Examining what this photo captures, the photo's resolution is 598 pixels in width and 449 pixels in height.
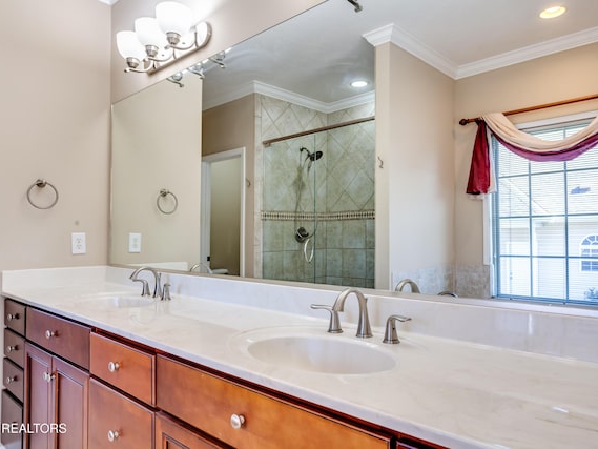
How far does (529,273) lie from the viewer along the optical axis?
97 centimetres

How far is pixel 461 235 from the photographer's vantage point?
41.9 inches

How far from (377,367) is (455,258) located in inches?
14.3

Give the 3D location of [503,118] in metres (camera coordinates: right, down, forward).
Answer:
(0.52, -0.27, 1.00)

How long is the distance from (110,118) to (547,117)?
7.83ft

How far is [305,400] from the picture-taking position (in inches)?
29.9

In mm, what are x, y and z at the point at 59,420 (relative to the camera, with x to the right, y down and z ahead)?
(-944, 771, 1597)

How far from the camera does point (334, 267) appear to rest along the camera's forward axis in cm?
139

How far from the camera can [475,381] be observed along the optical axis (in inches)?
31.2

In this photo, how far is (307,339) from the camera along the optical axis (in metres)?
1.17

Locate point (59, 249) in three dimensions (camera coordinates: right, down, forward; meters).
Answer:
(-1.34, 0.14, 2.27)

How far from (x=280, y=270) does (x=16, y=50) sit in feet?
6.07

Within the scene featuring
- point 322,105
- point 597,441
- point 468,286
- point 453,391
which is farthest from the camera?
point 322,105

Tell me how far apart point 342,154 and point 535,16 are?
653 millimetres

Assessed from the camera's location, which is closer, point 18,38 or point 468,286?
point 468,286

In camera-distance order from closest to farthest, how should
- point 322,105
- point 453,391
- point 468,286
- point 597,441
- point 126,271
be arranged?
point 597,441, point 453,391, point 468,286, point 322,105, point 126,271

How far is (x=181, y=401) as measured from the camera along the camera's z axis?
3.41ft

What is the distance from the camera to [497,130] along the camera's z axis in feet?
3.33

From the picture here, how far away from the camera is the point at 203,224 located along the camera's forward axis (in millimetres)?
1951

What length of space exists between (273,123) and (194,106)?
0.63 m

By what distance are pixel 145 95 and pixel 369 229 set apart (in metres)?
1.72

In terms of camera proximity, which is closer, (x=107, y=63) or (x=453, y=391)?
(x=453, y=391)
